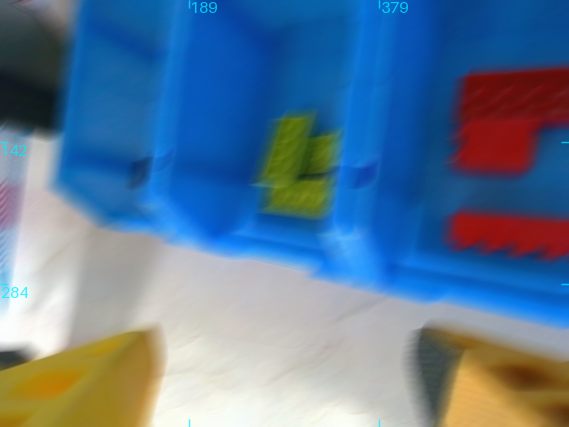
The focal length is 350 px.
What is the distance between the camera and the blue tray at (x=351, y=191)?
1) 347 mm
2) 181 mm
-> 2
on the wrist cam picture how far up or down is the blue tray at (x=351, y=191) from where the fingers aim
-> 3 mm up
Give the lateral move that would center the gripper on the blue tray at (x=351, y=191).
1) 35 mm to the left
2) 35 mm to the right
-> 2
